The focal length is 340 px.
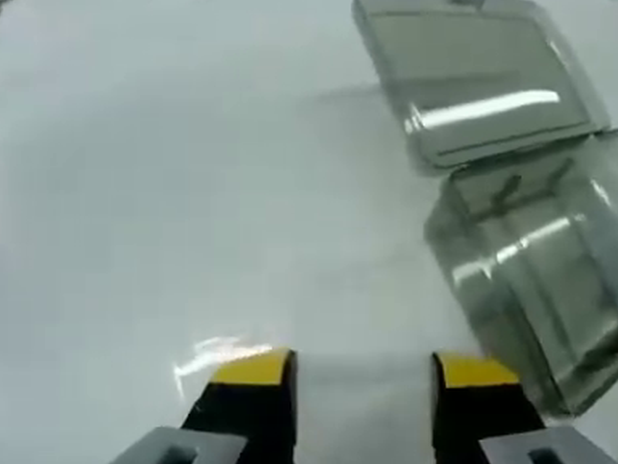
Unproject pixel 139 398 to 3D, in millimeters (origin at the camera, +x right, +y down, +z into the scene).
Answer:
(-84, 81, 137)

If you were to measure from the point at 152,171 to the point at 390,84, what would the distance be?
149mm

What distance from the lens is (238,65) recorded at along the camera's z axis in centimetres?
24.3

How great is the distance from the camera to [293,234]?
0.176 m

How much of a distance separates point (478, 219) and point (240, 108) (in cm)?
16.8

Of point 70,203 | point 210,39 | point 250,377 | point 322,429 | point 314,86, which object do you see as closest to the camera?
point 250,377

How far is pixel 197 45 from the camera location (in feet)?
0.854

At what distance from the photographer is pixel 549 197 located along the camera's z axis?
181mm

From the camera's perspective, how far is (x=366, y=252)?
0.171 meters

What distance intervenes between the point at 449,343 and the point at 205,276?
124 millimetres

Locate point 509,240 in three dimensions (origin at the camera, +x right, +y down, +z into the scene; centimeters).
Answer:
(11.2, 0.7, 16.9)

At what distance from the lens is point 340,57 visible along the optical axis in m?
0.247

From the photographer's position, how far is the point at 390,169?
19.4cm

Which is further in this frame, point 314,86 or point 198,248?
point 314,86

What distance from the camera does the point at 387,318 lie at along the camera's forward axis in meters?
0.155

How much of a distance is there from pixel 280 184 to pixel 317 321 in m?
0.079

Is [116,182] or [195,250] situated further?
[116,182]

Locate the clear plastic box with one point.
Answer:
[560,263]
